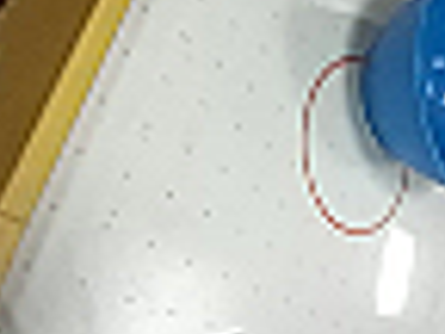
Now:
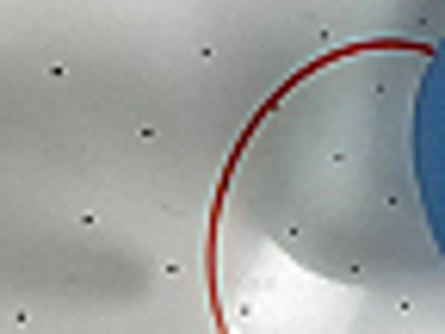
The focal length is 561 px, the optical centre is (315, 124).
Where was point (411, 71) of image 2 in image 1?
[360, 69]
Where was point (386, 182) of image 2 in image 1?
[359, 119]
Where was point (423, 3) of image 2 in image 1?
[360, 39]
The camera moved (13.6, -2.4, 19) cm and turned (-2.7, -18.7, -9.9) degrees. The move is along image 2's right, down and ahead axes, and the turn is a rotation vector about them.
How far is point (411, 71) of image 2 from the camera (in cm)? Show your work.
In image 1: (360, 69)
Lens distortion: small
Corrected for the turn = (360, 69) rotated by (2.7, 18.7, 9.9) degrees = (569, 62)
Shift in x = 569 - 411 = 158 px
Pixels from centre = 569 - 315 = 254 px
Depth = (focal length * move right - pixels from centre * move ahead) / shift = (561 * 13.6 - 254 * 19) / 158 = (7629.6 - 4826) / 158 = 2803.6 / 158 = 17.7 cm
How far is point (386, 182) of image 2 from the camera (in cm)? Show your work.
In image 1: (359, 119)
Lens distortion: small
Corrected for the turn = (359, 119) rotated by (2.7, 18.7, 9.9) degrees = (557, 116)
Shift in x = 557 - 386 = 171 px
Pixels from centre = 557 - 315 = 242 px
Depth = (focal length * move right - pixels from centre * move ahead) / shift = (561 * 13.6 - 242 * 19) / 171 = (7629.6 - 4598) / 171 = 3031.6 / 171 = 17.7 cm
